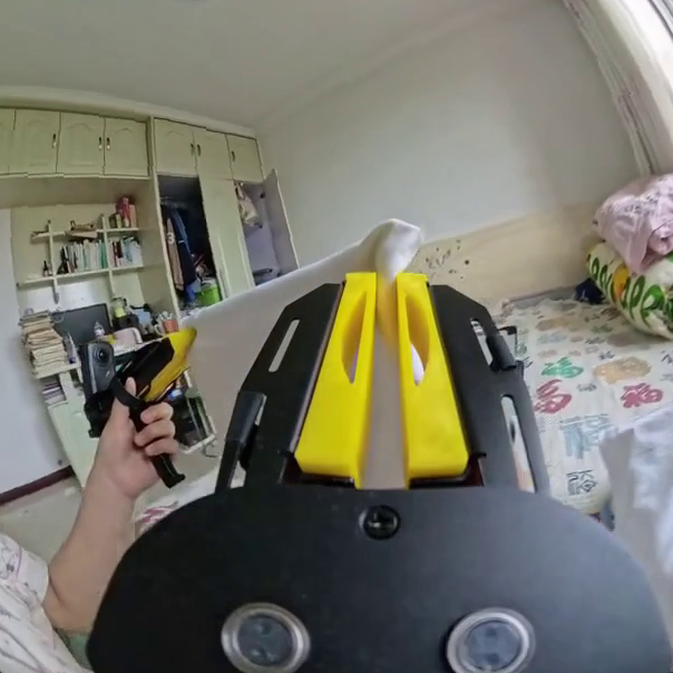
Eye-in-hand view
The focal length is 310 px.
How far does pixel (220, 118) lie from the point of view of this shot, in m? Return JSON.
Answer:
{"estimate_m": 3.88}
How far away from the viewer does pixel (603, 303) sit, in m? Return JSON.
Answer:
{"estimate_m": 1.99}
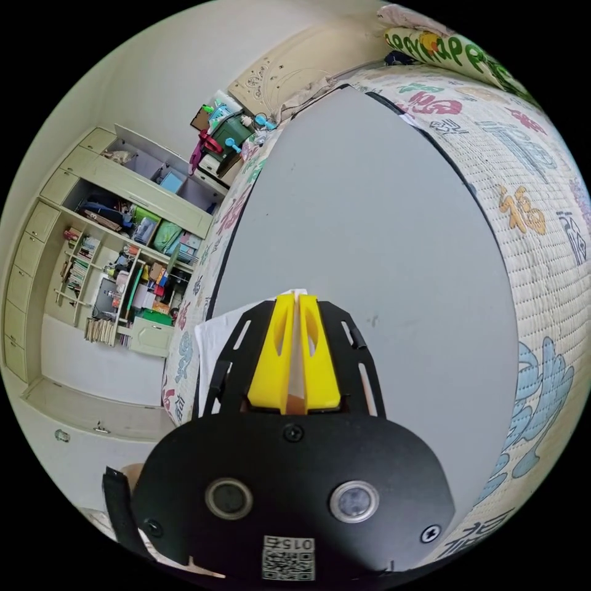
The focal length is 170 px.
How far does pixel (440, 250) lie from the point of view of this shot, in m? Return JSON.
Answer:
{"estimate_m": 0.17}
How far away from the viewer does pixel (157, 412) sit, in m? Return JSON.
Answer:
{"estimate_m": 2.47}
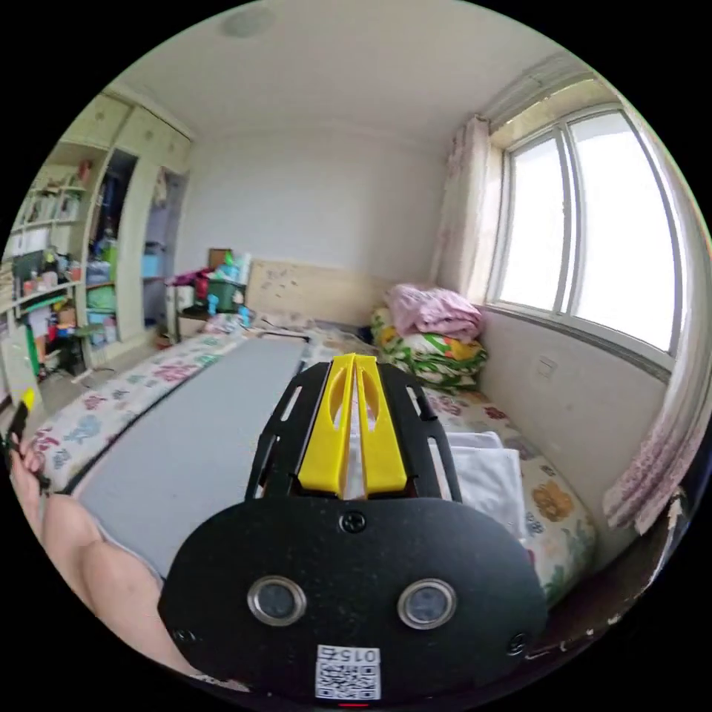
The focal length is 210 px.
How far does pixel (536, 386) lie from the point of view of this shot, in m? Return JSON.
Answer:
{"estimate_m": 1.11}
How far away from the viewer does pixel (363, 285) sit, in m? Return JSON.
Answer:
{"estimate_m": 3.12}
